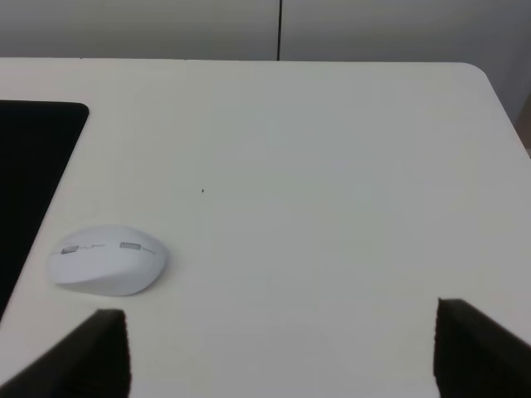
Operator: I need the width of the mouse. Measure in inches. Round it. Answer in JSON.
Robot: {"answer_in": 2}
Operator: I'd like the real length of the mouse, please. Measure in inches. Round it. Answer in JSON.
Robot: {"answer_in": 4}
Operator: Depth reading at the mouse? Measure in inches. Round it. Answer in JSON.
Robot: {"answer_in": 15}
